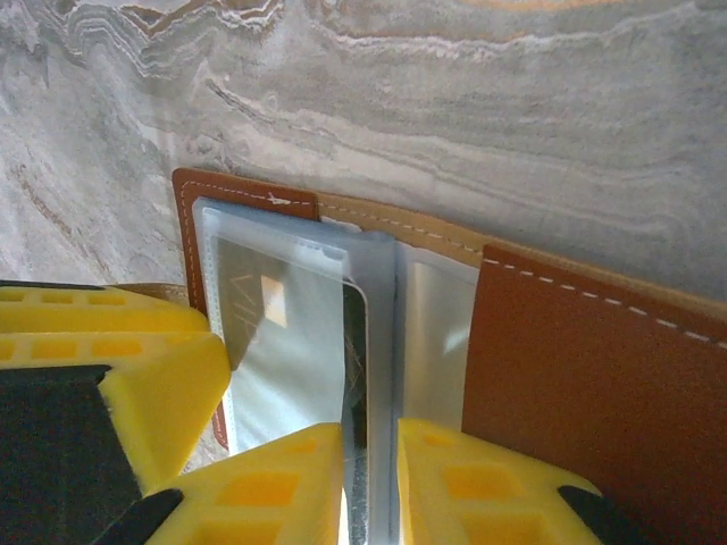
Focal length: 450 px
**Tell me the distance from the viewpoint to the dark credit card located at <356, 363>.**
90 millimetres

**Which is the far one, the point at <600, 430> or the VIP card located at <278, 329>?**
the VIP card located at <278, 329>

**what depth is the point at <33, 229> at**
252 millimetres

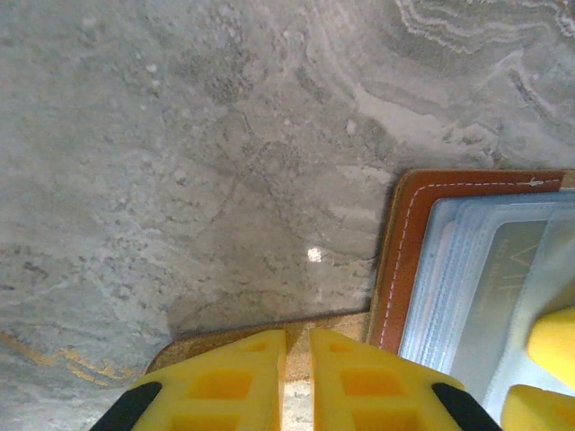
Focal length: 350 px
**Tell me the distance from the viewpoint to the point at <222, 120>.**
68 millimetres

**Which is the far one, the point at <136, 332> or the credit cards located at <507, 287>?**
the credit cards located at <507, 287>

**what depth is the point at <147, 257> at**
73 millimetres

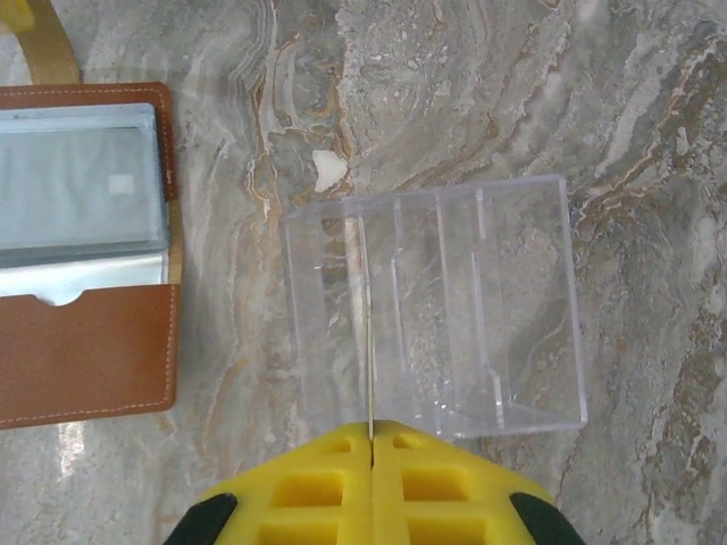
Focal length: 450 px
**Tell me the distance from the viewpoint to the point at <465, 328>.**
236 millimetres

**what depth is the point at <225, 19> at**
222 millimetres

